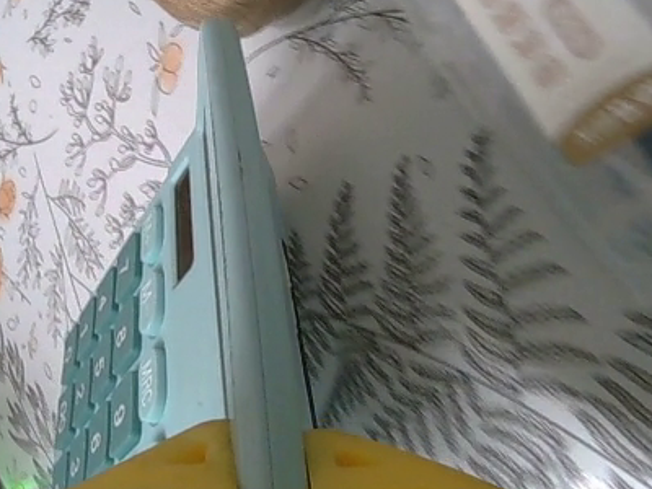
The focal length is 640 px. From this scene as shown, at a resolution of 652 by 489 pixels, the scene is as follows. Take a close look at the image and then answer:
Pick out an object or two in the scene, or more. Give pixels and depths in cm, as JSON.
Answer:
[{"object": "thin pale-blue plastic calculator", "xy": [230, 312], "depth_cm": 9.1}]

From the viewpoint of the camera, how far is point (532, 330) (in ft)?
0.439

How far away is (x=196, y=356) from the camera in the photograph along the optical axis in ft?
0.410

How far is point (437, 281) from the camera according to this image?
14.7 centimetres

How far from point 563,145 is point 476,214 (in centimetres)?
3.3

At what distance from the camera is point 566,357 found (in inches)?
5.09

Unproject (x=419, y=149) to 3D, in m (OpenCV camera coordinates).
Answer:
(0.022, -0.022, 0.150)

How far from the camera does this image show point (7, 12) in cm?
29.8

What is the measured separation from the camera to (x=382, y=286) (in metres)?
0.156

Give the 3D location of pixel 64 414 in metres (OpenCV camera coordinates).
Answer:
(-0.085, 0.056, 0.203)

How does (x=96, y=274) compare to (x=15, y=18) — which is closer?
(x=96, y=274)

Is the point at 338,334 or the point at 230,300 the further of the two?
the point at 338,334

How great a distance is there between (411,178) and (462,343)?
3.9 centimetres

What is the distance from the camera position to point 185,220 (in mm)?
146

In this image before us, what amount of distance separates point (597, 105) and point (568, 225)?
0.096ft

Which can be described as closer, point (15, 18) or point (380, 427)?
point (380, 427)

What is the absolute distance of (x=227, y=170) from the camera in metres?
0.103

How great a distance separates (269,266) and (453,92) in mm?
73
